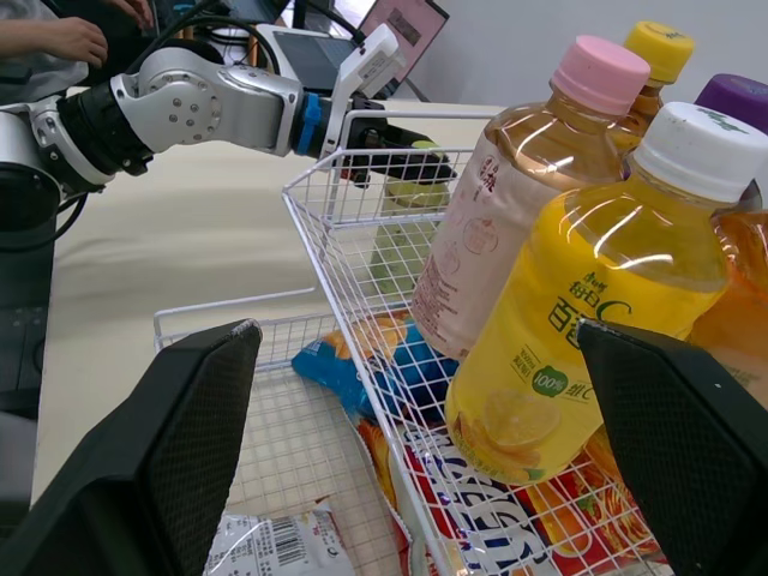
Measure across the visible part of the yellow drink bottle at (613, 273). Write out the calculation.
Physical span ~ 16.8 cm
Endpoints: (462, 451), (742, 122)
Apparent span = sqrt((742 - 462)**2 + (451 - 122)**2) = 432 px
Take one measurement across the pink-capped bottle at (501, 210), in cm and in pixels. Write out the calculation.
Physical span ~ 16.4 cm
Endpoints: (413, 312), (638, 56)
Apparent span = sqrt((638 - 413)**2 + (312 - 56)**2) = 341 px
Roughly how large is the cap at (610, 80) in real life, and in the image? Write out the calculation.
Physical span ~ 3.1 cm
Endpoints: (566, 54), (636, 95)
Apparent span = sqrt((636 - 566)**2 + (95 - 54)**2) = 81 px
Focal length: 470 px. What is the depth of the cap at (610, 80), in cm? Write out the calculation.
Depth = focal length * physical span / apparent span = 470 * 3.1 / 81 = 18.0 cm
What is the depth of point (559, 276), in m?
0.15
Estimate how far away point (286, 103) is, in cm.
36.1
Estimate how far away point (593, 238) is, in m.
0.15
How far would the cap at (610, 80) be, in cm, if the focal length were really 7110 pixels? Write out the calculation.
Depth = focal length * physical span / apparent span = 7110 * 3.1 / 81 = 272.1 cm
